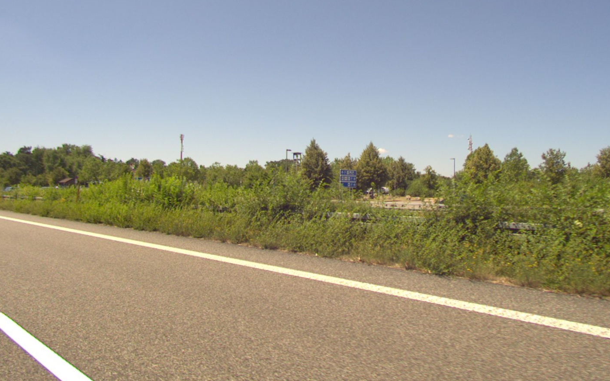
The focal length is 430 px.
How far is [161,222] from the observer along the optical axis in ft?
42.7

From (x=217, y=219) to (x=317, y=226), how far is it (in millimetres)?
4061

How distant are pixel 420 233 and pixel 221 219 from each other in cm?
658

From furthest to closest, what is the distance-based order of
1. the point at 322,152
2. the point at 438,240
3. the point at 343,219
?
the point at 322,152
the point at 343,219
the point at 438,240

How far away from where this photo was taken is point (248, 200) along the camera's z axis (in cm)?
1311

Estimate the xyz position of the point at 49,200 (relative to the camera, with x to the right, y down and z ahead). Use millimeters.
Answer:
(-13134, 467, 22873)

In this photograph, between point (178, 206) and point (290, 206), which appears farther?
point (178, 206)

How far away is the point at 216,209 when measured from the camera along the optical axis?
1329 cm

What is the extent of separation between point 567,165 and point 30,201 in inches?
1773

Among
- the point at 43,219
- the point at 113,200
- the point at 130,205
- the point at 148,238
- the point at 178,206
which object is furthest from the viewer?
the point at 43,219

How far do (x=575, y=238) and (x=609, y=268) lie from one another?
111 cm

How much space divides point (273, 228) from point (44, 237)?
274 inches

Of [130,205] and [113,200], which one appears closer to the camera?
[130,205]

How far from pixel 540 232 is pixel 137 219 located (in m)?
12.1

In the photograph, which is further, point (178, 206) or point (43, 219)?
point (43, 219)

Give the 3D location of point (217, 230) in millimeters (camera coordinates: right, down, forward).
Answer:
(-2360, 1054, 11845)

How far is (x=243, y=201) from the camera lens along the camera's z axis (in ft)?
41.8

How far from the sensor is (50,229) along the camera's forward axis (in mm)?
14699

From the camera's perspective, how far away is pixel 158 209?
14.0 meters

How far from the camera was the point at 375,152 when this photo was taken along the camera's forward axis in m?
65.9

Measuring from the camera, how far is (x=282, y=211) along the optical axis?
11.2 meters

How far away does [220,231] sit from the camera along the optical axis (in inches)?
471

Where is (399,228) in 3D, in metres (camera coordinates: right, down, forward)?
(1.89, 0.73, 8.52)
